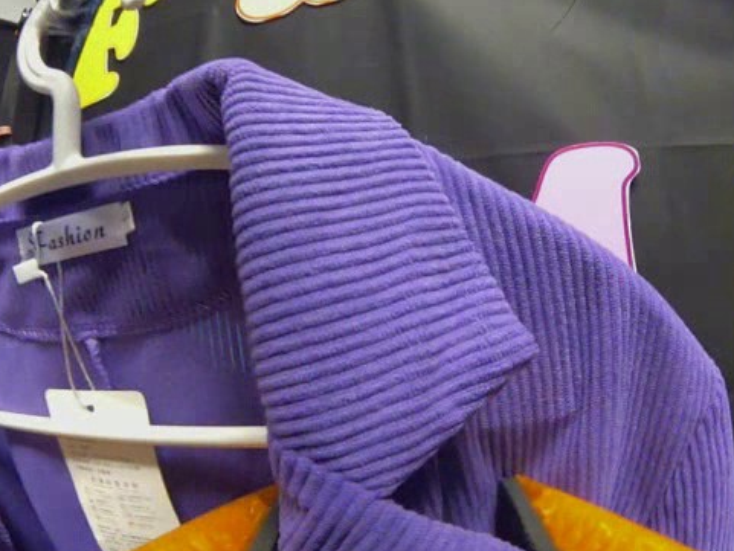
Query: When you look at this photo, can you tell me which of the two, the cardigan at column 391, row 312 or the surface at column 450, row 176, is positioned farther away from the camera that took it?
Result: The surface at column 450, row 176
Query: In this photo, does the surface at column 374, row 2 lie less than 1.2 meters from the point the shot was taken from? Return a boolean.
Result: True
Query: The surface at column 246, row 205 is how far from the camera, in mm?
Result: Roughly 103 millimeters
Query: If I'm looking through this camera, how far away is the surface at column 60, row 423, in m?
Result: Roughly 0.145 meters
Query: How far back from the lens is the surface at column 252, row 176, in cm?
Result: Roughly 10.3 centimeters
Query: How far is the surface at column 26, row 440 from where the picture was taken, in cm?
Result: Roughly 15.2 centimeters
